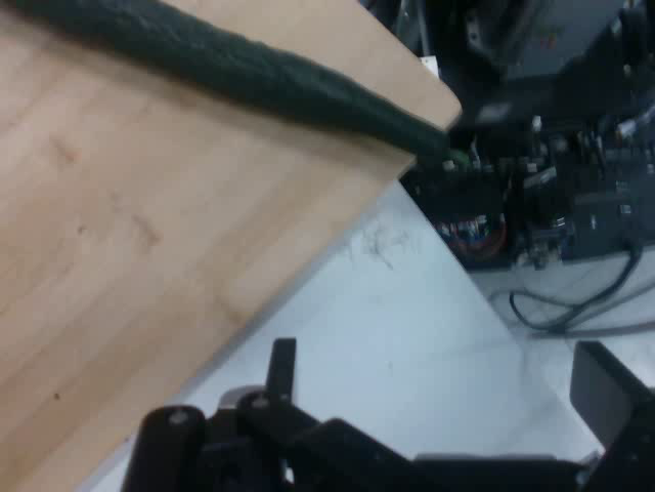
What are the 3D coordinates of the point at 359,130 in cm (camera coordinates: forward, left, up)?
(35.5, -1.8, 6.6)

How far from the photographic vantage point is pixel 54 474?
0.35 meters

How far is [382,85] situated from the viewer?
1.240 feet

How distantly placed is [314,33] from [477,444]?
261 mm

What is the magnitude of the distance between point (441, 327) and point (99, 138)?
232mm

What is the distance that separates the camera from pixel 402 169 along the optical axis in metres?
0.37

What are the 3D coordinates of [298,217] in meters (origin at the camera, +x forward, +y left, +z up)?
(0.366, 0.018, 0.016)

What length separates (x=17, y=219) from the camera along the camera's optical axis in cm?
36.9

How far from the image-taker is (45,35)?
38.7 centimetres

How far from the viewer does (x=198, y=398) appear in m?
0.35

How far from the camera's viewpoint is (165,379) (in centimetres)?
35.4

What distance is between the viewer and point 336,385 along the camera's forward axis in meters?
0.35

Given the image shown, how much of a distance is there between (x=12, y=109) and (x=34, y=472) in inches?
8.39

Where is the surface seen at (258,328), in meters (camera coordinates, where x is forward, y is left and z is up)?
(0.358, 0.040, -0.048)

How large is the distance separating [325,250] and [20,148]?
0.19 m

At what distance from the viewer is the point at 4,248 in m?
0.37

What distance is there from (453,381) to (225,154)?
18.9cm

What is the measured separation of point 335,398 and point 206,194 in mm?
141
